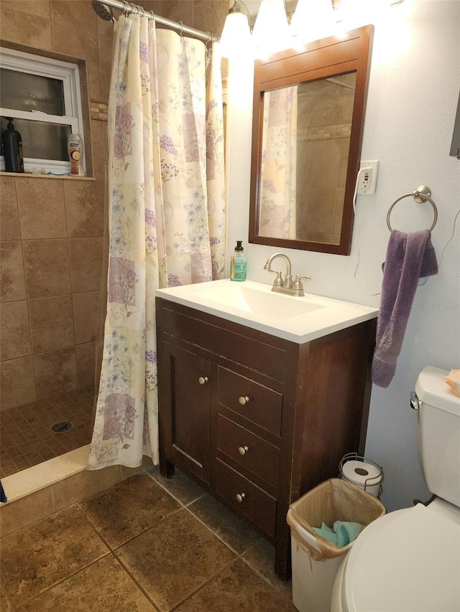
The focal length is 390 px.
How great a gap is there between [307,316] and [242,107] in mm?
1060

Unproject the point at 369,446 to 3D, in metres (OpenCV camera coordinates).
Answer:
(0.54, 0.55, 1.53)

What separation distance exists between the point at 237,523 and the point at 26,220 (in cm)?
184

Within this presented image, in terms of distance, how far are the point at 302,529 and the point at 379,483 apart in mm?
356

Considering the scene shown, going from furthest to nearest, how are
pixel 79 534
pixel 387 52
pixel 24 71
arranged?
pixel 24 71 > pixel 79 534 > pixel 387 52

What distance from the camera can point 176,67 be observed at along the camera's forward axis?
1615 millimetres

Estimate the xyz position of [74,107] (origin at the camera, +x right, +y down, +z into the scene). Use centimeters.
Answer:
(-90, -114, 227)

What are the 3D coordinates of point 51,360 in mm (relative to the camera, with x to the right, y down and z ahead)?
(-1077, 329, 2375)

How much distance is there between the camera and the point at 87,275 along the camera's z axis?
2424mm

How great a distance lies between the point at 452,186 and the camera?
3.92 feet

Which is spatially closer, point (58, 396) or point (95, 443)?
point (95, 443)

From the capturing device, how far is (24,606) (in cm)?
126

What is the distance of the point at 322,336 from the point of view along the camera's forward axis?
1195 mm

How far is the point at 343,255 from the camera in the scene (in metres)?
1.50

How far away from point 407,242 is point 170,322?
36.1 inches

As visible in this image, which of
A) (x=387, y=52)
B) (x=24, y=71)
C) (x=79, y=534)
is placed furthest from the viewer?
(x=24, y=71)

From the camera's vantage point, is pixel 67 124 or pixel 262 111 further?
pixel 67 124

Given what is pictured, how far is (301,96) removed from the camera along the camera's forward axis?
5.03 feet

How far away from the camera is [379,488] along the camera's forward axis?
1355 millimetres

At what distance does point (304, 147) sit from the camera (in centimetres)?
156

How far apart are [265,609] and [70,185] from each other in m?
2.17

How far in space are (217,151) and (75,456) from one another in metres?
1.52

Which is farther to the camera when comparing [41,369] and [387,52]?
[41,369]
